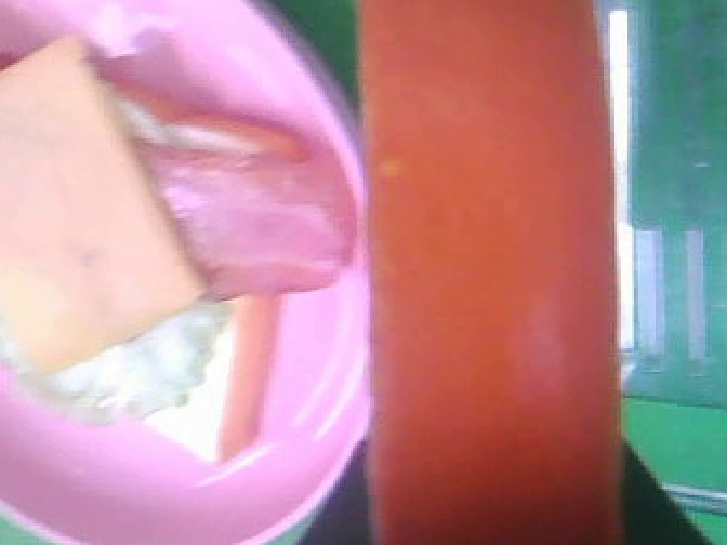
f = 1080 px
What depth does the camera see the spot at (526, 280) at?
approx. 2.9in
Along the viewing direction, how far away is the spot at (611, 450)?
approx. 3.1in
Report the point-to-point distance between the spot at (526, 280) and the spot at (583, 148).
approx. 0.4in
